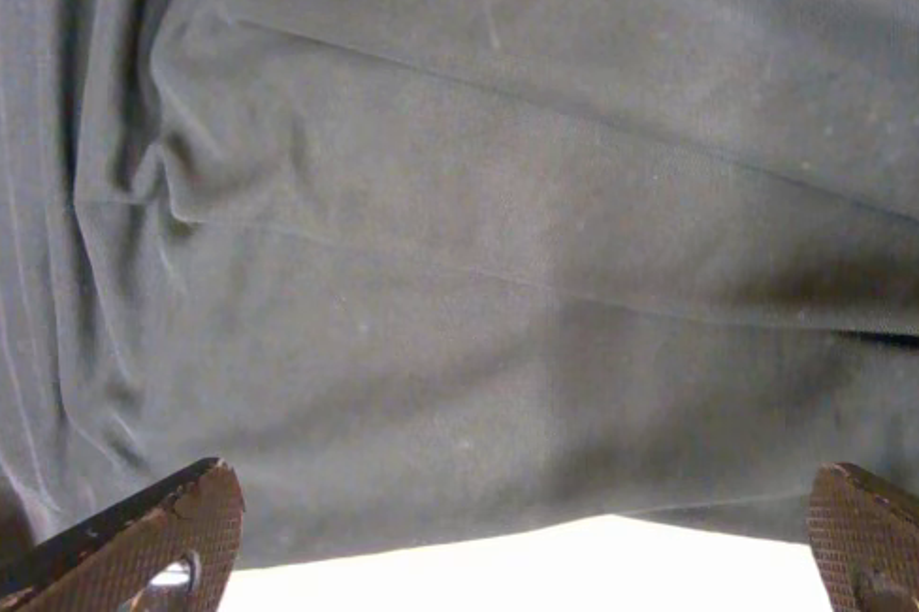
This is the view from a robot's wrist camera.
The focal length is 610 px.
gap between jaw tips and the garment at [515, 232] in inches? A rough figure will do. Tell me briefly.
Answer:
Something like 6 in.
